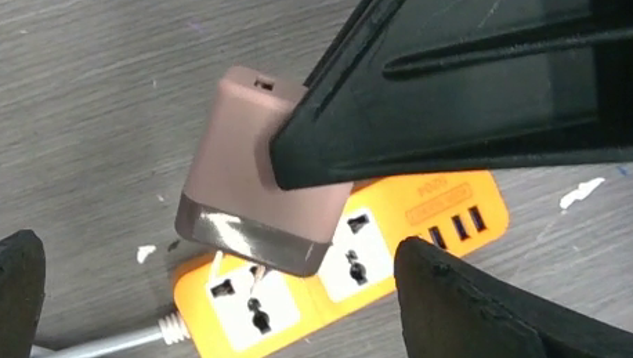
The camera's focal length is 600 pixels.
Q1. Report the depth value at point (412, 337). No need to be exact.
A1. Roughly 14 centimeters

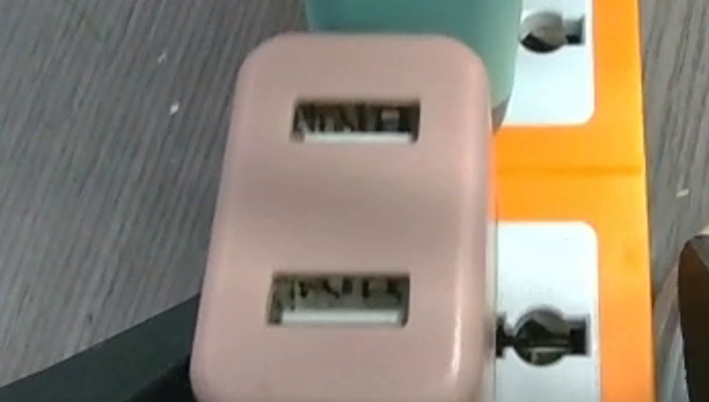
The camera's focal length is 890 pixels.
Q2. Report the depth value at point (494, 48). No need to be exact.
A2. Roughly 10 centimeters

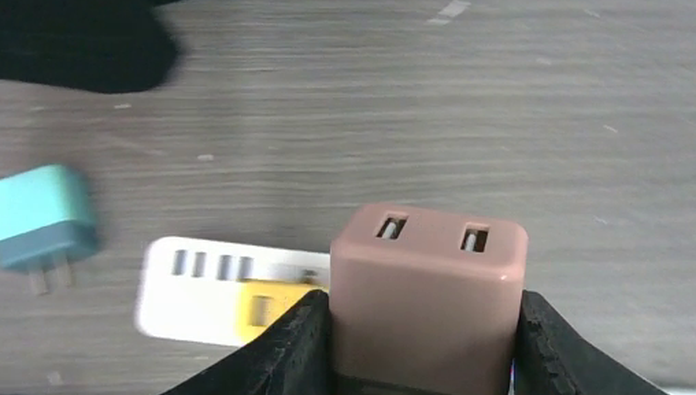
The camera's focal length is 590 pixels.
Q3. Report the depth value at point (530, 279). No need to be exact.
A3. Roughly 31 centimeters

